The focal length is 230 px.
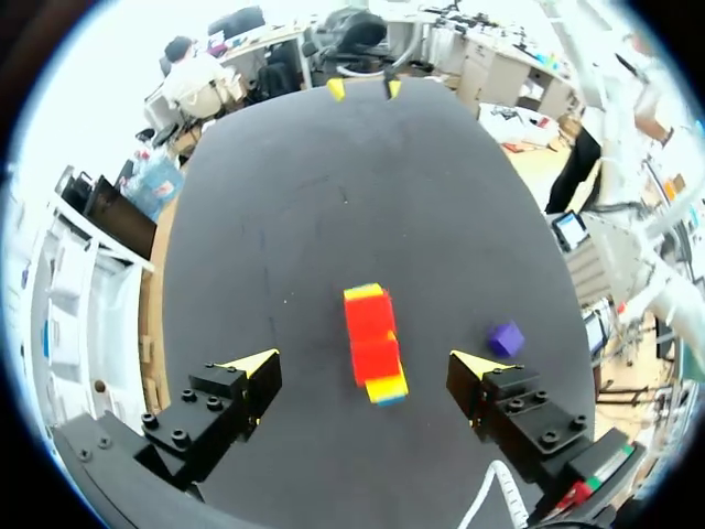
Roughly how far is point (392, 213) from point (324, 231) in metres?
0.10

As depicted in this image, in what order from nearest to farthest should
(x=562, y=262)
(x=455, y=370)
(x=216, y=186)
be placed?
(x=455, y=370) → (x=562, y=262) → (x=216, y=186)

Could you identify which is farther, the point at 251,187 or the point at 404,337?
the point at 251,187

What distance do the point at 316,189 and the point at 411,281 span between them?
20.1 cm

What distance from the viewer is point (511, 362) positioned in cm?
24.1

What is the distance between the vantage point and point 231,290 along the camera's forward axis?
0.29 m

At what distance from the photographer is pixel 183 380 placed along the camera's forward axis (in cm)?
24.0

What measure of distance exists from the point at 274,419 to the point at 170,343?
0.693 feet

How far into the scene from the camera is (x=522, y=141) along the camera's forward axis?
57.03 inches

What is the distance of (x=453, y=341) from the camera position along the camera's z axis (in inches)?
10.13

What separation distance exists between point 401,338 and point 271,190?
0.991 ft

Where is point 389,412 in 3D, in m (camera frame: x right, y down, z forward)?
(0.030, 0.166, 0.231)

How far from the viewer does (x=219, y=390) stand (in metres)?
0.06

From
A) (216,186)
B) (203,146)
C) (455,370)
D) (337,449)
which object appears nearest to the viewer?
(455,370)

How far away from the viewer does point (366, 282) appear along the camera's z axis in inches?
11.30

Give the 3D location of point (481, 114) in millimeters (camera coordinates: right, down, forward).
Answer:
(947, -1243, 1366)

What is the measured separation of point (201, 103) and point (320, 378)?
202.8cm

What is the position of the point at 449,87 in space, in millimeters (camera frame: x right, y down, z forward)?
(865, -1819, 1666)

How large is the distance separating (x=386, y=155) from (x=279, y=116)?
29.5 centimetres

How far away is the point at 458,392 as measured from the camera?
0.301ft

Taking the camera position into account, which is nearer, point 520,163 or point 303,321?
point 303,321

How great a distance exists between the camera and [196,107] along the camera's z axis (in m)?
1.11

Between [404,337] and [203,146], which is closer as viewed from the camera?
[404,337]
